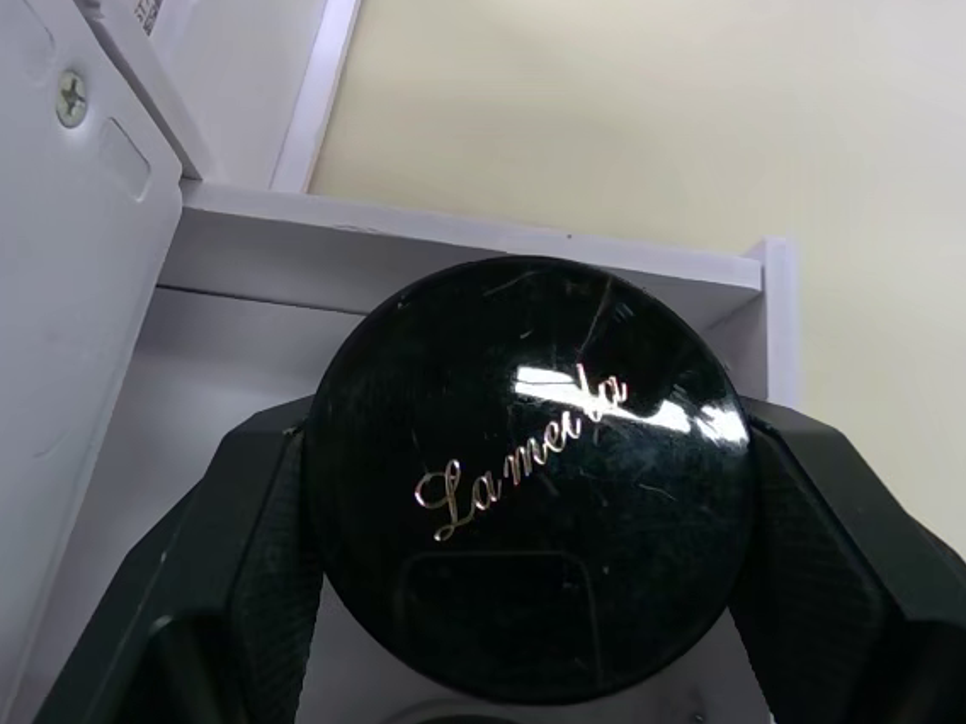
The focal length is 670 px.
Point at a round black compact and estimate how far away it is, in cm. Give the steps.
Position in the image: (526, 461)
Endpoints: (303, 480), (752, 480)
Apparent size = 752 - 303 = 449 px
Physical size: about 4.9 cm
Distance from the camera = focal length * physical size / apparent size = 670 * 4.9 / 449 = 7.3 cm
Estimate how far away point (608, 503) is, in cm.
7.1
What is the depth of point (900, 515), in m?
0.062
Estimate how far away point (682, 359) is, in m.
0.077
